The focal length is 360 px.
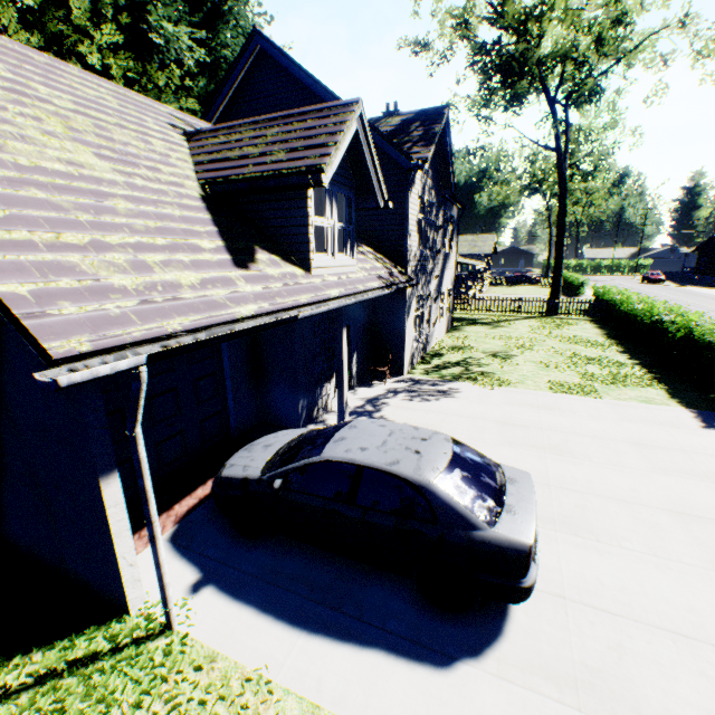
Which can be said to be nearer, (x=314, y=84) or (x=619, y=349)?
(x=314, y=84)

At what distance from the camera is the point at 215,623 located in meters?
4.22

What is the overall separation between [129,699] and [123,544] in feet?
4.70

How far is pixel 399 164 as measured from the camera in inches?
442

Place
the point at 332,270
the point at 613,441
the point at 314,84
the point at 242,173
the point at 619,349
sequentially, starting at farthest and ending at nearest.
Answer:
1. the point at 619,349
2. the point at 314,84
3. the point at 613,441
4. the point at 332,270
5. the point at 242,173

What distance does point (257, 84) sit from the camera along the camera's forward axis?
40.8 ft

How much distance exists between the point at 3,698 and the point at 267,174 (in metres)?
7.21

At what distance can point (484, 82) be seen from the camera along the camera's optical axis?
24.9m

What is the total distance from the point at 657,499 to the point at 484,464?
3802mm

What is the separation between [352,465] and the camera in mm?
4719

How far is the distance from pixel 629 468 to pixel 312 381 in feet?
23.6

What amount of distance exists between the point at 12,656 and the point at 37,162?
5.59m

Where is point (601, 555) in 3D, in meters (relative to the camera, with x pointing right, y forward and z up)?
(3.49, 5.12, -2.84)

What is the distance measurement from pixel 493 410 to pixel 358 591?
6.74m

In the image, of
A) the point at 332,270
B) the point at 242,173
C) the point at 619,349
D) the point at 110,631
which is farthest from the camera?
the point at 619,349

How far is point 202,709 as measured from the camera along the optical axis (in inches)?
135

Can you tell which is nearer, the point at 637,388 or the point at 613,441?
the point at 613,441

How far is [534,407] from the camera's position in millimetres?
10172

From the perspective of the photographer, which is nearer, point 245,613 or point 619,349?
point 245,613

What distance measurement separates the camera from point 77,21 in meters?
20.5

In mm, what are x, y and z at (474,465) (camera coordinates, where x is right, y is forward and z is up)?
(1600, 4898, -1477)

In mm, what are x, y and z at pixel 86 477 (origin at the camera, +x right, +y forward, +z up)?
(-2979, 3932, -1321)

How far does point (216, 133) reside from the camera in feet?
25.7
